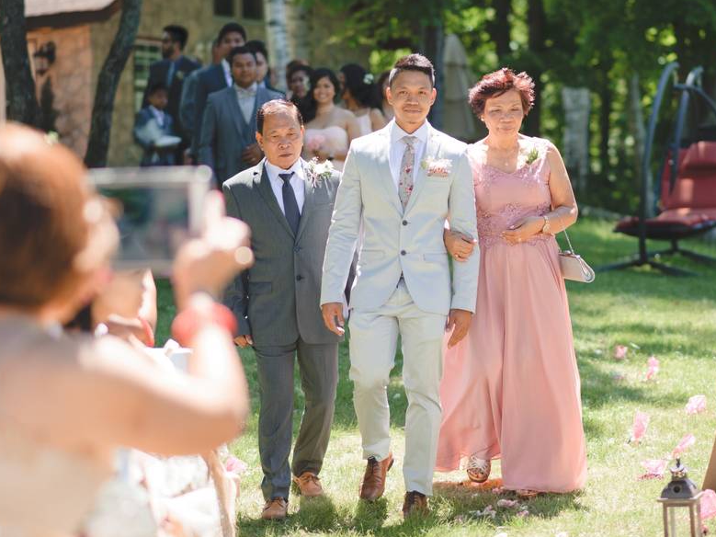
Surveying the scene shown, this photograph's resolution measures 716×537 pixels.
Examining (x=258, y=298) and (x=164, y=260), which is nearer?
(x=164, y=260)

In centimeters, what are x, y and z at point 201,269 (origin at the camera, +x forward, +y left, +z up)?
(225, 29, 0)

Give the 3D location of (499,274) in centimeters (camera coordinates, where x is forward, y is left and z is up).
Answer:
(622, -72, -3)

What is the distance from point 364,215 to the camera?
5744mm

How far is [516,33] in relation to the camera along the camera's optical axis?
35609 millimetres

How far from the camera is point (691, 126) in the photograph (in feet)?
67.4

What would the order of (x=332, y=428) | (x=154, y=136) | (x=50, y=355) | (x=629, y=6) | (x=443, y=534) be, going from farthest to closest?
(x=629, y=6) → (x=154, y=136) → (x=332, y=428) → (x=443, y=534) → (x=50, y=355)

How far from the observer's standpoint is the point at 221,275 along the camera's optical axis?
2.27 metres

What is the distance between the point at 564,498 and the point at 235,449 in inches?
80.5

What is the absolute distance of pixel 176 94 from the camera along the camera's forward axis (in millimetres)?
13328

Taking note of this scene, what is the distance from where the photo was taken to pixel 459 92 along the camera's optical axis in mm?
21091

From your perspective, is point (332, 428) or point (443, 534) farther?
point (332, 428)

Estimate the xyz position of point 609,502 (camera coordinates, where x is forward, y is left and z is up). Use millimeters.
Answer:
(5818, -1201, -1115)

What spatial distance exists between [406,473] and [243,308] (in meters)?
1.10

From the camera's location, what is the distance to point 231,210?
5.90 m

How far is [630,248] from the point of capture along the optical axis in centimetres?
1861

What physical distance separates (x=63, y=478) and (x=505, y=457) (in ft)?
14.2

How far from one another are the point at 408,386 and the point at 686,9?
14255mm

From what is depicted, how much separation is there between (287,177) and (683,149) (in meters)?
11.8

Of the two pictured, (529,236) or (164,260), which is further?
(529,236)

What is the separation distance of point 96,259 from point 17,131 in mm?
252

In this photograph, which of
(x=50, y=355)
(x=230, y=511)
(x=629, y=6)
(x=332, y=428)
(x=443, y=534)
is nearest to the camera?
(x=50, y=355)

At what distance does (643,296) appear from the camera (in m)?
13.1
